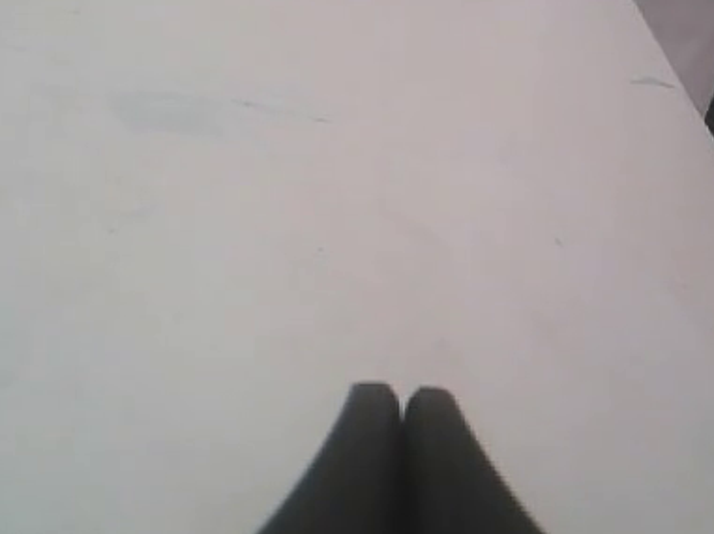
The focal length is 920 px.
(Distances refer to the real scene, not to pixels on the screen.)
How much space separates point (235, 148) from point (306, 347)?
14.0 centimetres

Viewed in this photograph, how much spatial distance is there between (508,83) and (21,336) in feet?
1.100

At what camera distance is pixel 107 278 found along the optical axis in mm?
378

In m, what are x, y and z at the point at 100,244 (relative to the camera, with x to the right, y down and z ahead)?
(-0.107, -0.010, 0.394)

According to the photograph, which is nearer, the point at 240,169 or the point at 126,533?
the point at 126,533

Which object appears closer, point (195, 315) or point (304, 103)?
point (195, 315)

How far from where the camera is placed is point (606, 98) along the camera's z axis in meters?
0.568

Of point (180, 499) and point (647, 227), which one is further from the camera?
point (647, 227)

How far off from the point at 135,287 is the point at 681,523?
8.77 inches

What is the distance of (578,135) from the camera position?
52.7 cm

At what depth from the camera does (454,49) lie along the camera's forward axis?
588 mm

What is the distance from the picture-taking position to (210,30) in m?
0.555

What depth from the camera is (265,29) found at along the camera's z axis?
0.569 meters

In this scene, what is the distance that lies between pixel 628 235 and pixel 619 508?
0.170m

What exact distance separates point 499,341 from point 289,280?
92 mm

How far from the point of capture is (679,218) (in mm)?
476

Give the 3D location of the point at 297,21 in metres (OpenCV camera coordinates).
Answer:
(-0.038, -0.157, 0.583)

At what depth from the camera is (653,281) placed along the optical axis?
43.0cm

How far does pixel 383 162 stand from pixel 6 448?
0.235m

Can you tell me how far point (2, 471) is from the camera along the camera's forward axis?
0.304 m

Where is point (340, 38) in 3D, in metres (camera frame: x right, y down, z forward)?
(-0.011, -0.144, 0.576)
